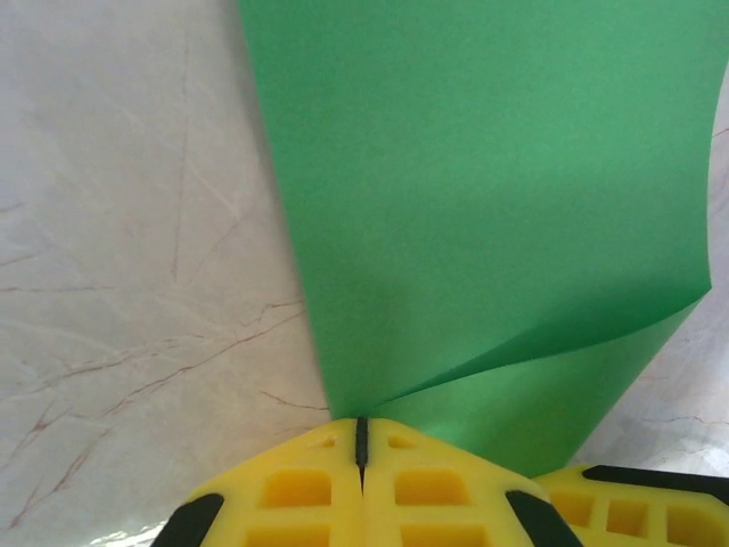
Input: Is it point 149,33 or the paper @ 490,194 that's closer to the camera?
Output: Point 149,33
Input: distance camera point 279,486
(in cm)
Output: ~7.0 centimetres
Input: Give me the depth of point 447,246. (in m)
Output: ~0.083 metres
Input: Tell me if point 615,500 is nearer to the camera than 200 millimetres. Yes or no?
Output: Yes
